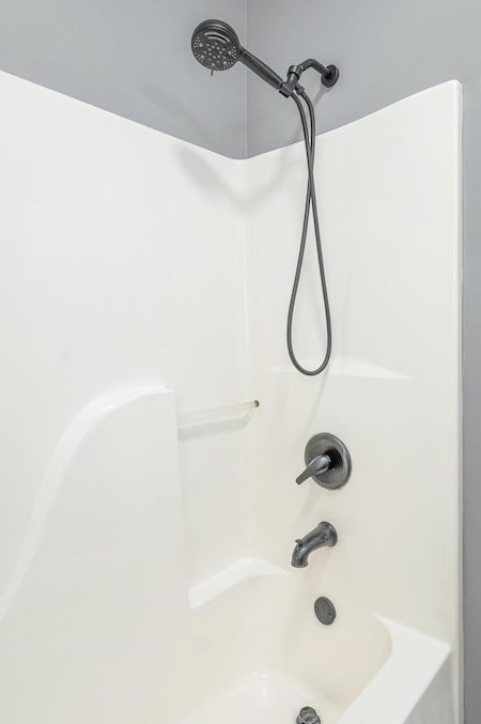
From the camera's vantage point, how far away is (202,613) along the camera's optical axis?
1.40 metres

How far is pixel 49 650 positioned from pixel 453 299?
1.25m

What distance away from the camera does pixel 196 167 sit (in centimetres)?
145

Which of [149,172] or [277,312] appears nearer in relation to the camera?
[149,172]

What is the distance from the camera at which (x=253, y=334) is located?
163 centimetres

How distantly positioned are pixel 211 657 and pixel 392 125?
160 centimetres

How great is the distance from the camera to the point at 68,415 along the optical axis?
1.15 m

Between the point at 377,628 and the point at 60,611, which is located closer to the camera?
the point at 60,611

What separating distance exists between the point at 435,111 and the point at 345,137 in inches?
10.4

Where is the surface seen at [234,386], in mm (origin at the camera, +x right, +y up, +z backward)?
(-19, -79, -1596)

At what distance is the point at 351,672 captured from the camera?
1378mm

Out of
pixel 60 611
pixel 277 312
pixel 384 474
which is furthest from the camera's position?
pixel 277 312

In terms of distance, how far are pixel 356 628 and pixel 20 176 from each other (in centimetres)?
148

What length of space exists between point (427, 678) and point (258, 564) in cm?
63

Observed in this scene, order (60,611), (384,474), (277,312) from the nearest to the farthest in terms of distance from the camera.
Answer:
1. (60,611)
2. (384,474)
3. (277,312)

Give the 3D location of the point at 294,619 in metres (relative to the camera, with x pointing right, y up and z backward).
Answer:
(0.17, -0.81, -1.52)

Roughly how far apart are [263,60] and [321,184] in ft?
1.96

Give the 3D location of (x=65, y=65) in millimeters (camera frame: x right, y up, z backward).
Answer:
(-450, 765, -1159)

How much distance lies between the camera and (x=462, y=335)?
1175 mm

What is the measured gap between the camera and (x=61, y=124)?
111cm

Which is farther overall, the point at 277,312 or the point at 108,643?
the point at 277,312

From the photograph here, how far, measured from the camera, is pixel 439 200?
3.79 feet

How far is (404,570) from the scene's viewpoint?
4.17 feet
